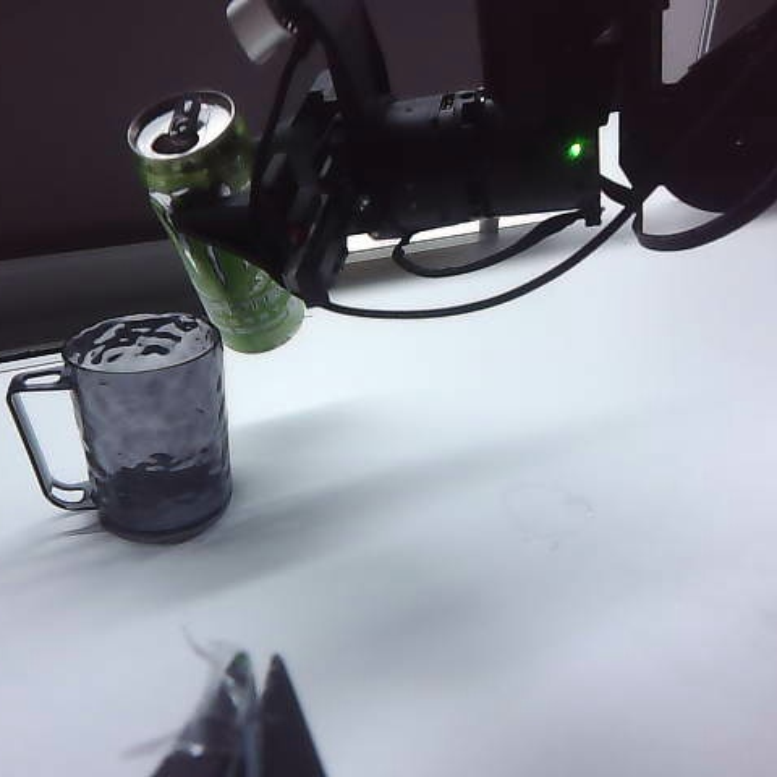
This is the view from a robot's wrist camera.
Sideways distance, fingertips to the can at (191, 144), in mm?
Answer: 56 mm to the left
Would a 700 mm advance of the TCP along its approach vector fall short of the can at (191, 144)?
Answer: Nope
